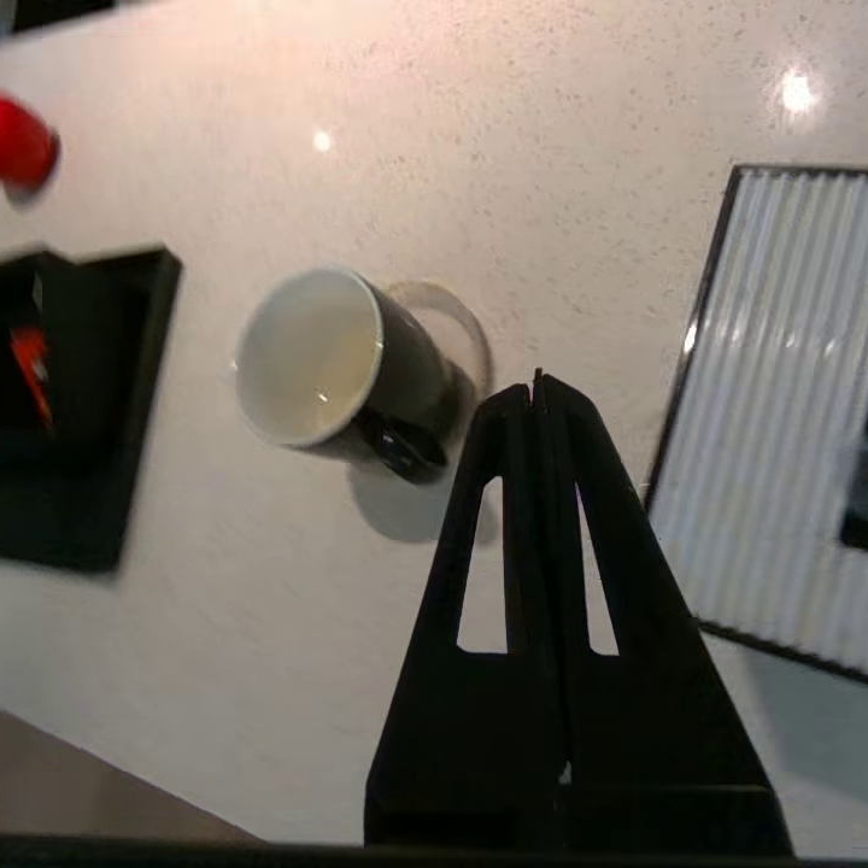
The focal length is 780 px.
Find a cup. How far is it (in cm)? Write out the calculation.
Location: (346, 375)
Opposite edges: (240, 338), (454, 396)
Size in pixels = sqrt((454 - 240)**2 + (396 - 338)**2) = 222 px
Actual size ~ 11.3 cm
Depth = focal length * actual size / size in pixels = 780 * 11.3 / 222 = 39.7 cm
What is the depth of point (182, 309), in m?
0.559
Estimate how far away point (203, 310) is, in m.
0.547
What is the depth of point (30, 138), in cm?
66.9
